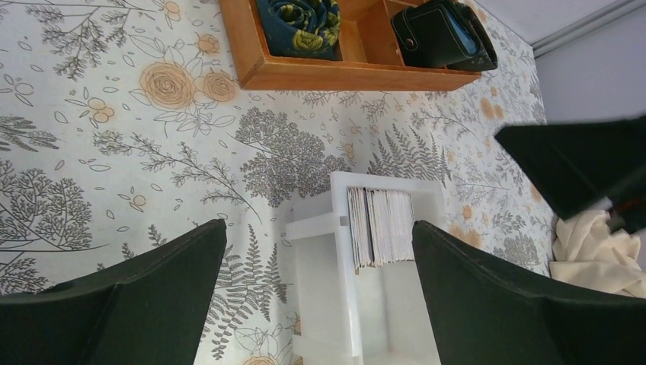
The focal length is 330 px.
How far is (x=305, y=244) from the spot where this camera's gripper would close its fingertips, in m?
0.121

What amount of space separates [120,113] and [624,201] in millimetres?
342

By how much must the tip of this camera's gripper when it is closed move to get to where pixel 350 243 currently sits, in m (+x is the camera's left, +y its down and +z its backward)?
(-0.019, 0.020, -0.070)

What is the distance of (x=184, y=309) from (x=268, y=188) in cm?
18.0

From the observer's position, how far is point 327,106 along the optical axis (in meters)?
0.342

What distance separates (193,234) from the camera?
12.1 centimetres

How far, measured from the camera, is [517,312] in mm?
70

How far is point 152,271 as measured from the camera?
0.286 ft

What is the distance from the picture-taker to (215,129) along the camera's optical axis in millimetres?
266

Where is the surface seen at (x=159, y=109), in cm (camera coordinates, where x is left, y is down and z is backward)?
(12.4, -5.7, -24.4)

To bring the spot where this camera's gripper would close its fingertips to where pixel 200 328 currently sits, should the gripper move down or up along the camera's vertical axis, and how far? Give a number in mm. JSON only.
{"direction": "down", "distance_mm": 35}

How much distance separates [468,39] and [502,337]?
1.114ft

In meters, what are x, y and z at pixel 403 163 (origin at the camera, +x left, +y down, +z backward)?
(-0.094, -0.027, -0.392)

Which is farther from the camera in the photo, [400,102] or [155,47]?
[400,102]

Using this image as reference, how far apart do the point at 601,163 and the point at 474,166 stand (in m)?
0.305

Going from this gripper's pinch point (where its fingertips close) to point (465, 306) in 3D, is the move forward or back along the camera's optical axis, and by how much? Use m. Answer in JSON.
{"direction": "back", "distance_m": 0.053}

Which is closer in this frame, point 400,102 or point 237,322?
point 237,322

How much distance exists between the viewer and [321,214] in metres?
0.234

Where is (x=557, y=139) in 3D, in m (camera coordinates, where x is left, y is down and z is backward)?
(-0.148, -0.030, -0.206)

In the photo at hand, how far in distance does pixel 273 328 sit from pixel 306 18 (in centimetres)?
26.8

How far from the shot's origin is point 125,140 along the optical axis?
0.227 m

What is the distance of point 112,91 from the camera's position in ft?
0.749

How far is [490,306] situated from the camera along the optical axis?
0.082 meters

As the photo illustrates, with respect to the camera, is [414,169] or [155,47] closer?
[155,47]

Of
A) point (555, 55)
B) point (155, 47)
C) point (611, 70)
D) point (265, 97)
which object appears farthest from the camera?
point (555, 55)

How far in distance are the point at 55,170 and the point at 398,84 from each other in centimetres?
33.6

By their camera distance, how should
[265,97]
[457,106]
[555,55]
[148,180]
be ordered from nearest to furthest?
[148,180] < [265,97] < [457,106] < [555,55]
